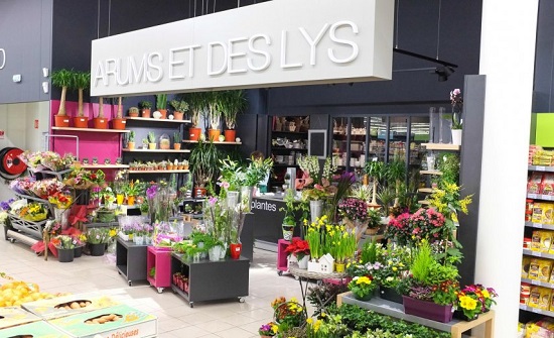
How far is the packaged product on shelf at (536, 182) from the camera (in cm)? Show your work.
Endpoints: (535, 171), (535, 193)
Real span ≈ 21.5 cm
Apparent span = 193 - 171 = 22 px
Focal length ≈ 530 px
Distance from the camera = focal length × real span / apparent span = 530 × 21.5 / 22 = 518.0 cm
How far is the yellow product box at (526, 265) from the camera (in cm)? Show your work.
Endpoints: (526, 256), (523, 278)
Real span ≈ 21.9 cm
Apparent span = √((526 - 523)² + (278 - 256)²) = 22 px
Distance from the camera = focal length × real span / apparent span = 530 × 21.9 / 22 = 527.6 cm
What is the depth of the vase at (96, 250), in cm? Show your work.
Endpoints: (88, 249), (105, 249)
Real span ≈ 27.5 cm
Apparent span = 105 - 88 = 17 px
Distance from the camera = focal length × real span / apparent span = 530 × 27.5 / 17 = 857.4 cm
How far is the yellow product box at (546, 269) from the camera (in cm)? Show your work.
Endpoints: (547, 259), (542, 281)
Real span ≈ 21.9 cm
Apparent span = √((547 - 542)² + (281 - 259)²) = 23 px
Distance from the camera = focal length × real span / apparent span = 530 × 21.9 / 23 = 504.7 cm
